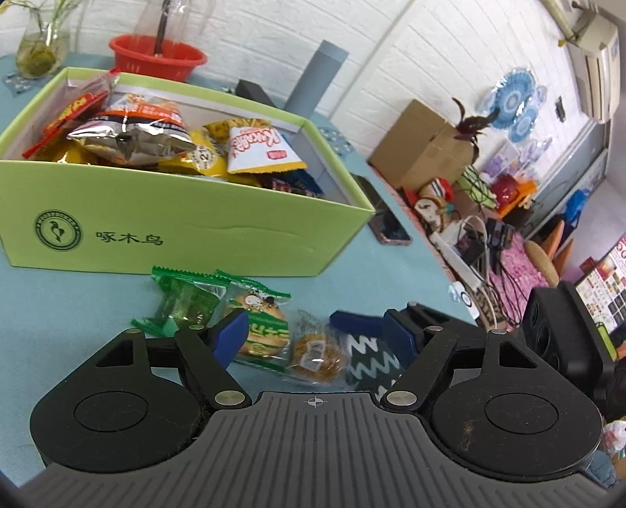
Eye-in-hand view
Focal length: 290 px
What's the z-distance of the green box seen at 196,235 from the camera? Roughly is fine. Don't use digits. one hundred seventy-six millimetres
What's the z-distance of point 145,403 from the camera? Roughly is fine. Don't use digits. fifty-two millimetres
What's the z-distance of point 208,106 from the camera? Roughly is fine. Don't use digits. two hundred fifty-five millimetres
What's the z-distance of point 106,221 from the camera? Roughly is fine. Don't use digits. one hundred thirty-seven millimetres
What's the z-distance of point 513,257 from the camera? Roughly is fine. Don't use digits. one thousand two hundred forty-three millimetres
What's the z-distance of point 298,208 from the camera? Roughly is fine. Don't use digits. one hundred ninety-three millimetres
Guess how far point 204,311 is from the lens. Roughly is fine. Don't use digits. one hundred sixty-eight millimetres
